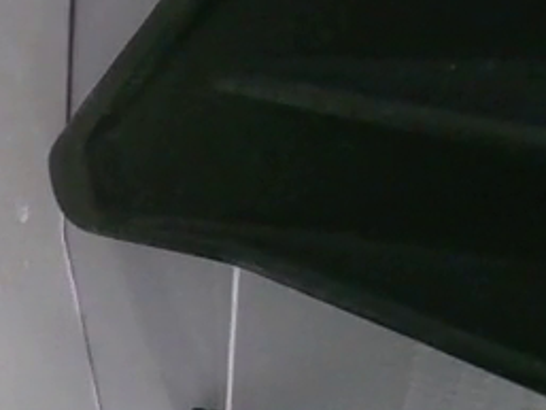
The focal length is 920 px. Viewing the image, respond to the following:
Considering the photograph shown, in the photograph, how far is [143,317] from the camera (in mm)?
140

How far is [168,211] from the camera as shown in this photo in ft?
0.39

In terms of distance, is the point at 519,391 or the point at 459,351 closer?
the point at 459,351

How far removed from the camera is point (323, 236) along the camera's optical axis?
4.26 inches

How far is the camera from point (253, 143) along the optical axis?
0.352ft

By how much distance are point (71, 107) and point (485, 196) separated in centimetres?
5.8

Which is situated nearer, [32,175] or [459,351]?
[459,351]

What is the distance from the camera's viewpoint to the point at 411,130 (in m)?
0.10

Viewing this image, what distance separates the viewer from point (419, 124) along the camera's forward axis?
0.09 meters

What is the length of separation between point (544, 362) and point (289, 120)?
1.38 inches

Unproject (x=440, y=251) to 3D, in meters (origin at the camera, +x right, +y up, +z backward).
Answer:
(0.016, -0.005, -0.101)

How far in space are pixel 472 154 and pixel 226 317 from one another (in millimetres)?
50

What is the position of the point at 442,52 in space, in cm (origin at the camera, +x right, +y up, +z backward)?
(1.5, 1.4, -9.4)

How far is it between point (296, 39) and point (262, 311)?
1.72 inches

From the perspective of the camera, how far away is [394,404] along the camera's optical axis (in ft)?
0.42

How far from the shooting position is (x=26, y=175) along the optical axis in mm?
138

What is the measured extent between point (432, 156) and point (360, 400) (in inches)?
1.81

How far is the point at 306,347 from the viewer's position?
0.424 feet

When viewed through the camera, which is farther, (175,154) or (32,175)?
(32,175)

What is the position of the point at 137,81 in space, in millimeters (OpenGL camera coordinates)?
(-16, 15, -111)
